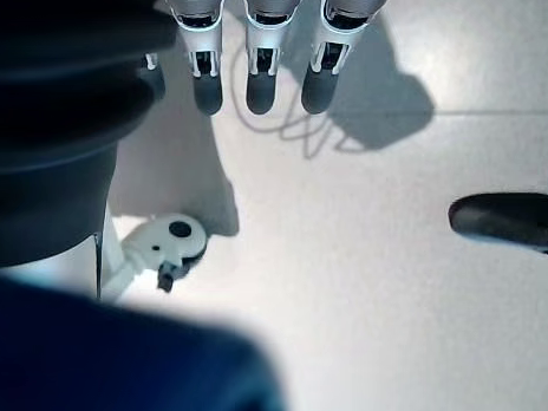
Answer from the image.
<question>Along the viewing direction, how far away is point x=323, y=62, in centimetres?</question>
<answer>It's roughly 17.3 centimetres from the lens.</answer>
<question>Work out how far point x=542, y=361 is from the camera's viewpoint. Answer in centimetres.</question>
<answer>Maybe 62.1 centimetres.</answer>
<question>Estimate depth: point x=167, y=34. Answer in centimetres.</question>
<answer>5.8 centimetres, roughly.</answer>
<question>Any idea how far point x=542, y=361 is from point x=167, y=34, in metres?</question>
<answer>Just about 0.741 metres.</answer>
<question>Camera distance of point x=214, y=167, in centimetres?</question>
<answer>Point x=214, y=167 sits about 60.5 centimetres away.</answer>
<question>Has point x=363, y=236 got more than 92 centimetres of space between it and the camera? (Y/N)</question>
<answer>N</answer>
